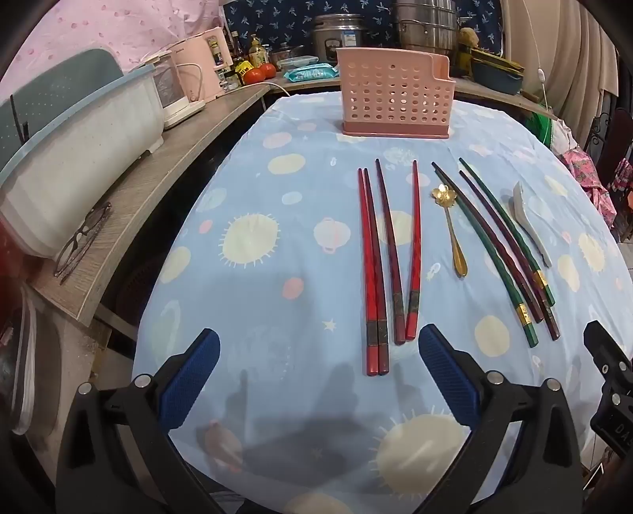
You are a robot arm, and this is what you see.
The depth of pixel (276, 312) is 18.6 cm.
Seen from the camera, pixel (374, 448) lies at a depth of 11.5 cm.
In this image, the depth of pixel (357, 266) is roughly 20.3 cm.
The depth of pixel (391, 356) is 15.3 cm.
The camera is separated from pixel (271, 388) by 14.9 cm.
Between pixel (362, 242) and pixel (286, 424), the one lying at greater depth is pixel (362, 242).
